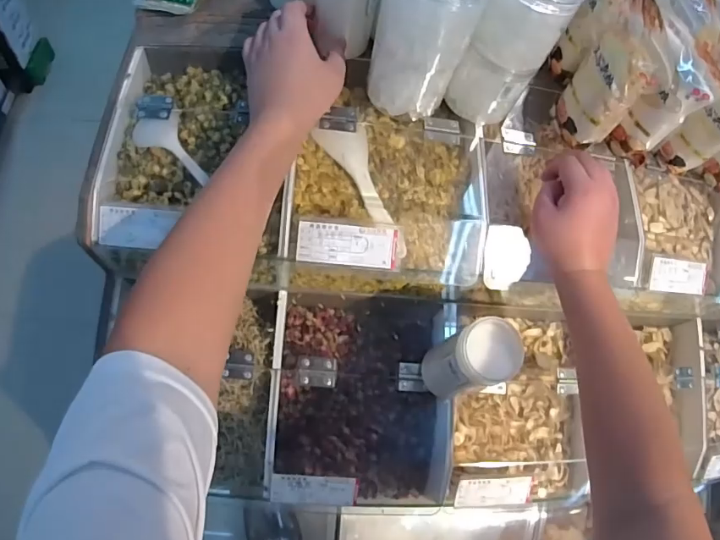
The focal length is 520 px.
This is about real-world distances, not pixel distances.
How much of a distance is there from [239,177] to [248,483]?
37.9 cm

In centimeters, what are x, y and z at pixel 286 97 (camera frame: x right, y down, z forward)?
(-6.5, -15.4, 44.4)

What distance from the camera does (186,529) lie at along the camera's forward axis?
10.33 inches

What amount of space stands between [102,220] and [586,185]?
0.466 m

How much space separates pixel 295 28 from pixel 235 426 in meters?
0.429

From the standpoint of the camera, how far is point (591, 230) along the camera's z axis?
1.532ft

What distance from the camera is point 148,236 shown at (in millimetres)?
466

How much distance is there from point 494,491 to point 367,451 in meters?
0.157

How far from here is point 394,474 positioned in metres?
0.587

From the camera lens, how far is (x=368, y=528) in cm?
77.0

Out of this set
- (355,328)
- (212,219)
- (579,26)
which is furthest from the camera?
(355,328)

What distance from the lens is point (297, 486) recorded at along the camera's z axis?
20.71 inches

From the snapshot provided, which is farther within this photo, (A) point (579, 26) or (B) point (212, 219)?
(A) point (579, 26)

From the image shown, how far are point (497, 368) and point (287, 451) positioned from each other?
0.258 metres

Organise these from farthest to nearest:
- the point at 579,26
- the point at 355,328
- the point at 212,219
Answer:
the point at 355,328 > the point at 579,26 > the point at 212,219

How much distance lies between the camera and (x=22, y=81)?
5.619ft

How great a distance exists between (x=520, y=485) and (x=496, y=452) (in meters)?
0.058

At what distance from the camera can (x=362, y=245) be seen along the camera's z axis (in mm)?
496

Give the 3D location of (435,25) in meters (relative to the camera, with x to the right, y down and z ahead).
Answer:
(0.065, -0.202, 0.395)

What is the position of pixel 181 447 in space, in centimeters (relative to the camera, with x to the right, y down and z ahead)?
(-10.3, 10.4, 28.0)

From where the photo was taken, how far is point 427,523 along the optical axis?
2.582 ft
